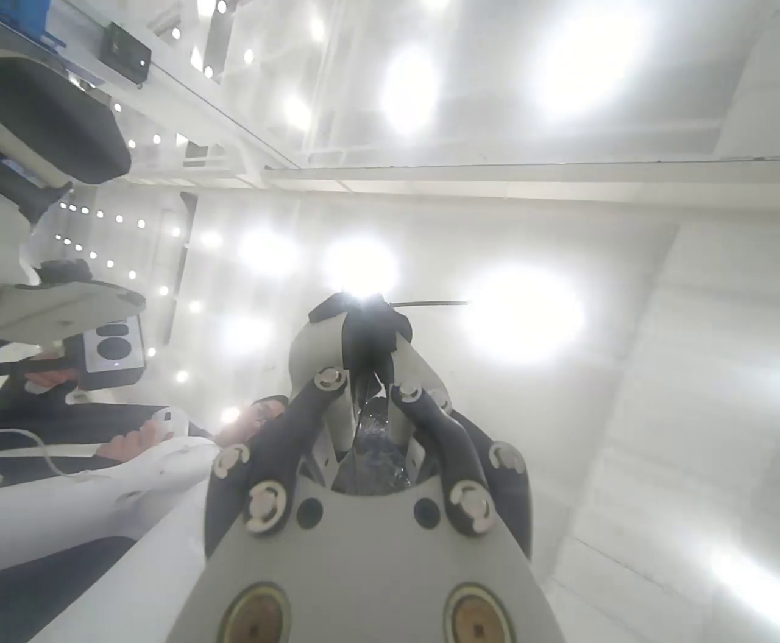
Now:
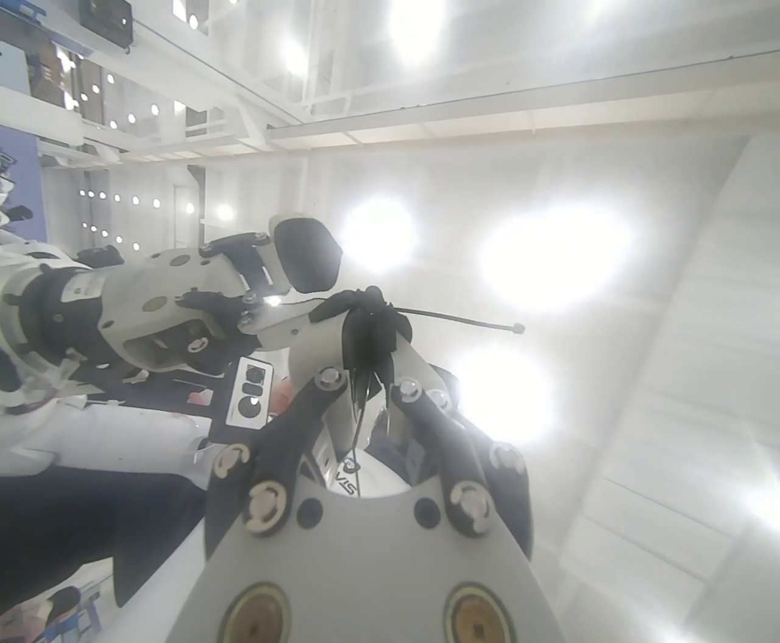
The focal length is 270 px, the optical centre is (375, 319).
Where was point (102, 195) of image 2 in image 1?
[85, 210]
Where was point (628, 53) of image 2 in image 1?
[582, 147]
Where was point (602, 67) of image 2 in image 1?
[561, 154]
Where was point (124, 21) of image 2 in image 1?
[142, 62]
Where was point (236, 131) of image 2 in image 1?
[234, 167]
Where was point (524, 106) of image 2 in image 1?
[498, 178]
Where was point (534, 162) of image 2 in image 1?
[506, 225]
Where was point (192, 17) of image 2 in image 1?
[208, 68]
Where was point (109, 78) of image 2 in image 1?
[117, 106]
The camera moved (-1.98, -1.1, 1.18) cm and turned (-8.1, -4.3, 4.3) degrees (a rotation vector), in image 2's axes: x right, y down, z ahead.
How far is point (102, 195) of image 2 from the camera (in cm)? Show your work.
In image 1: (85, 210)
Lens distortion: small
Without the rotation = (85, 210) rotated by (8.1, 4.3, -4.3) degrees = (101, 195)
Parallax in x = 101 - 102 = -1 px, too small to triangulate
Depth by eye ~ 1073.3 cm
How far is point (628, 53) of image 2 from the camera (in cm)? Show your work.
In image 1: (582, 147)
Lens distortion: small
Without the rotation = (582, 147) rotated by (8.1, 4.3, -4.3) degrees = (627, 53)
Parallax in x = 627 - 628 = -1 px, too small to triangulate
Depth by eye ~ 419.7 cm
